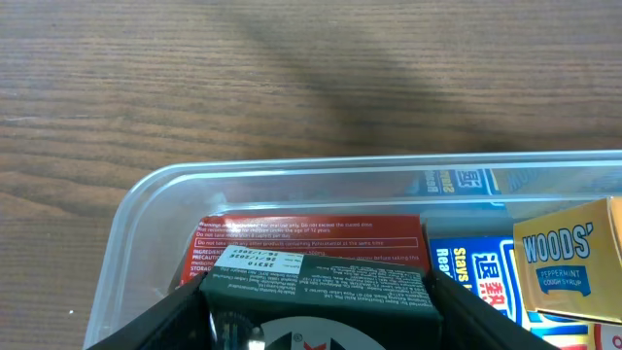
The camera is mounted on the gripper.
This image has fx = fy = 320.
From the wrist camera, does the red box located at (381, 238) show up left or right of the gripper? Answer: Right.
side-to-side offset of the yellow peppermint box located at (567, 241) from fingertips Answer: 9.8cm to the right.
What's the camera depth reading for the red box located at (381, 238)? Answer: 11.0cm.
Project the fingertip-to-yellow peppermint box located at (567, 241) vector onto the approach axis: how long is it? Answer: 2.7cm.
